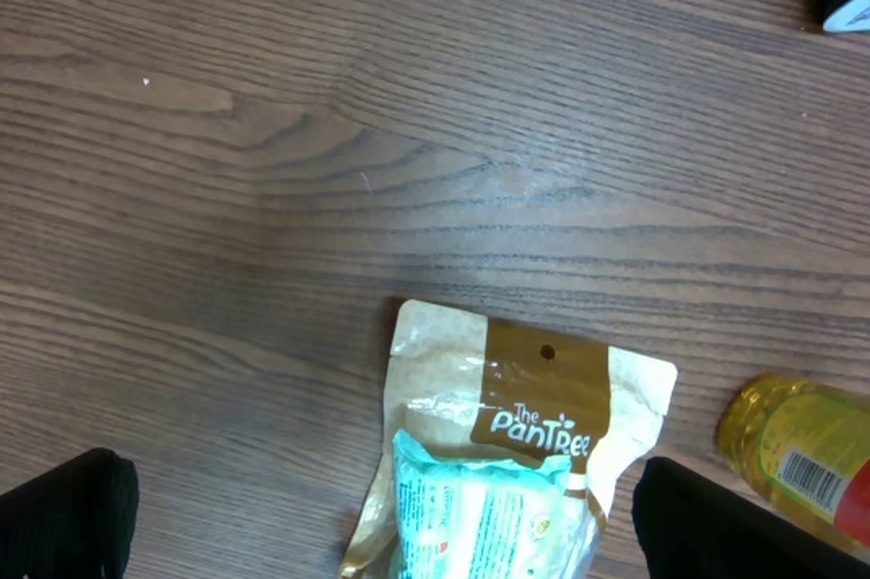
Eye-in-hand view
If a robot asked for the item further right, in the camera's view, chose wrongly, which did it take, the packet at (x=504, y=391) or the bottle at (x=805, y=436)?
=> the packet
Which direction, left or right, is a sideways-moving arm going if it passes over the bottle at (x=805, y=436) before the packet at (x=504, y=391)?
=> left
